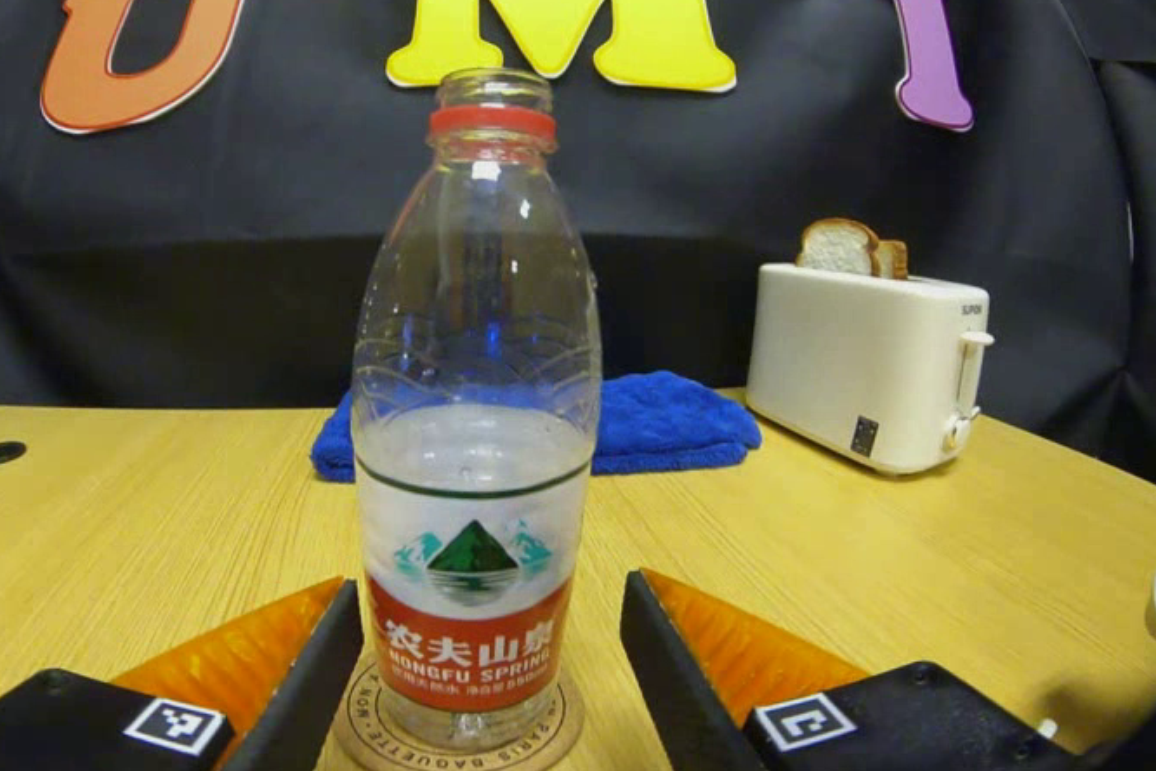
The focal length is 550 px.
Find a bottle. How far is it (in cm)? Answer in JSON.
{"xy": [478, 318], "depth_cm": 10.5}
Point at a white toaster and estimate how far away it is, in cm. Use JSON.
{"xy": [872, 344], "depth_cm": 33.1}
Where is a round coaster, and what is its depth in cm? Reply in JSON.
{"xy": [386, 752], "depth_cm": 12.8}
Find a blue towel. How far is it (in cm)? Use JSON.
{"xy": [670, 426], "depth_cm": 39.8}
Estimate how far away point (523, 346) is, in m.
0.107
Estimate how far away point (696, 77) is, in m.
0.445
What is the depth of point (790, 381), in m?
0.418
